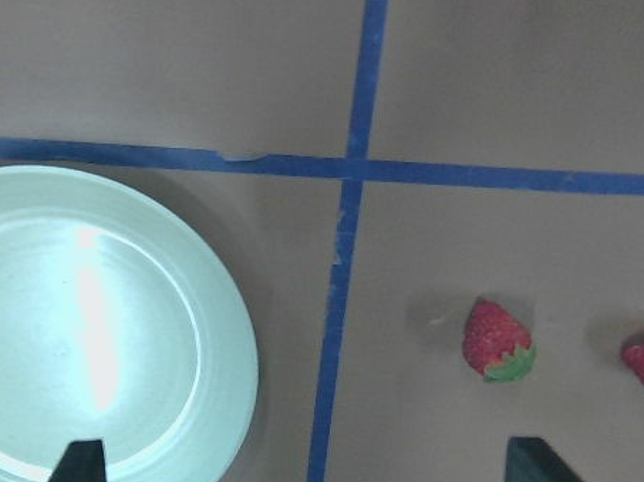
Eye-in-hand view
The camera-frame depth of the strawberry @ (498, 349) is 12.1 inches.
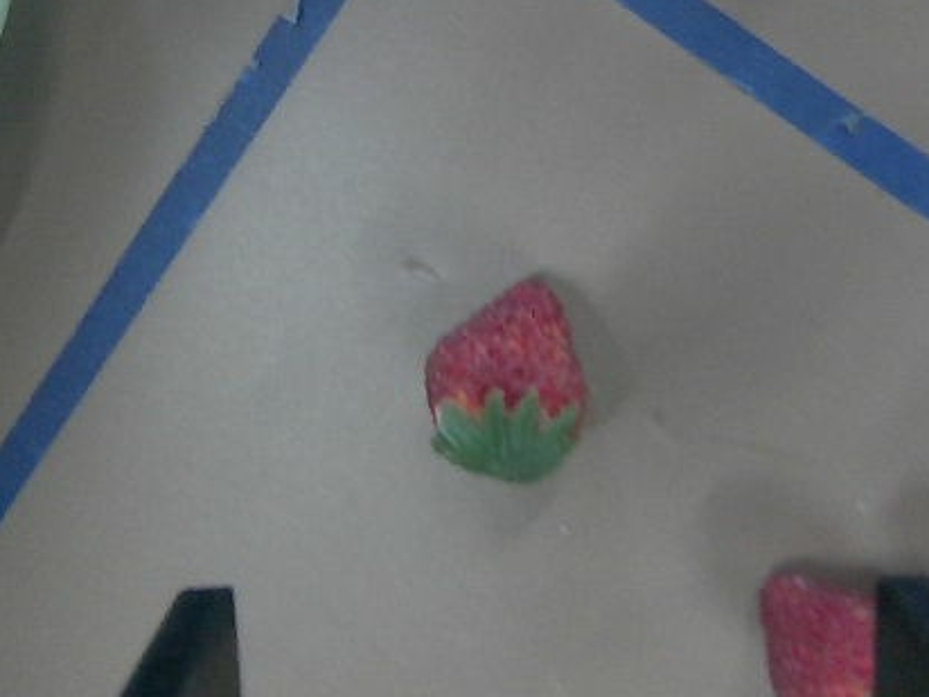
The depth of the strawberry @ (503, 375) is 7.5 inches.
